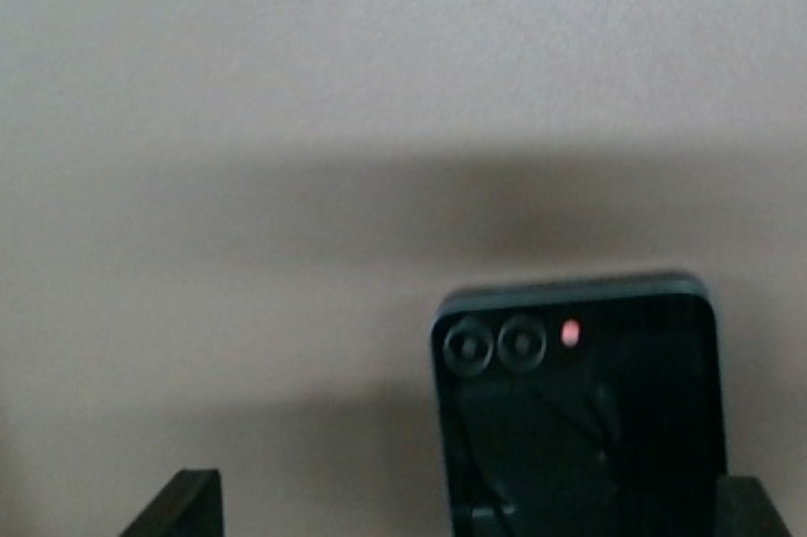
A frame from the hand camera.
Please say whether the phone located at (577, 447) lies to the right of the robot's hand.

Yes

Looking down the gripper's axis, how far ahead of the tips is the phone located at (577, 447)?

40 millimeters

